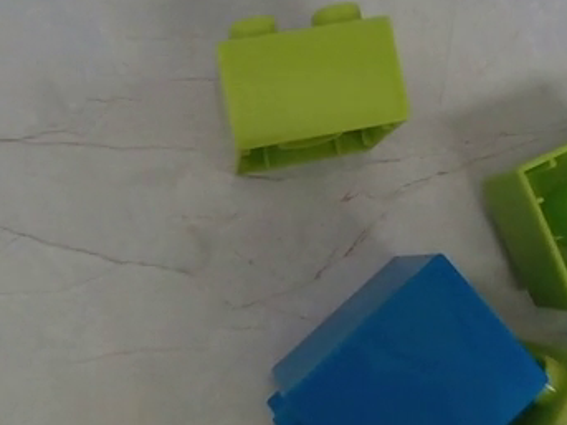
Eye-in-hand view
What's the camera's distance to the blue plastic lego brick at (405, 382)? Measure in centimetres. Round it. The blue plastic lego brick at (405, 382) sits about 11 cm away.
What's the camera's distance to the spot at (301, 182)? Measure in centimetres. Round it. The spot at (301, 182) sits about 15 cm away.
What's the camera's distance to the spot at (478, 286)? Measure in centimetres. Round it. The spot at (478, 286) sits about 15 cm away.
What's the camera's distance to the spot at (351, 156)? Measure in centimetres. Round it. The spot at (351, 156) sits about 15 cm away.
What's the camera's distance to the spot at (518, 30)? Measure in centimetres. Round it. The spot at (518, 30) sits about 15 cm away.
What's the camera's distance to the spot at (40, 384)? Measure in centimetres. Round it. The spot at (40, 384) sits about 14 cm away.
